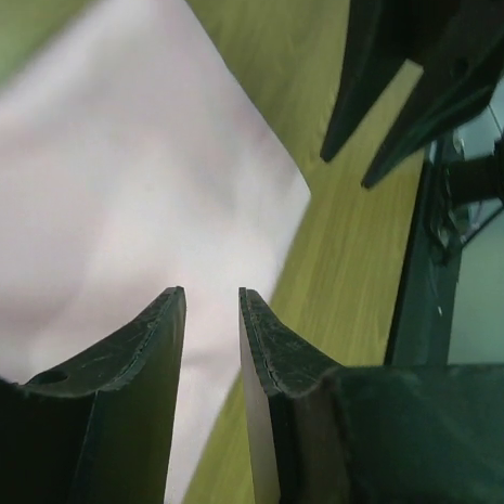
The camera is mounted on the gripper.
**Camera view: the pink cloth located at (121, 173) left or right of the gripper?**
Left.

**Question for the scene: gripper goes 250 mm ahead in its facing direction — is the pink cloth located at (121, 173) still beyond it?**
No.

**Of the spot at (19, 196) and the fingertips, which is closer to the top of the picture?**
The spot at (19, 196).

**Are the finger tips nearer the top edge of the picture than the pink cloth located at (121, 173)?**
No.

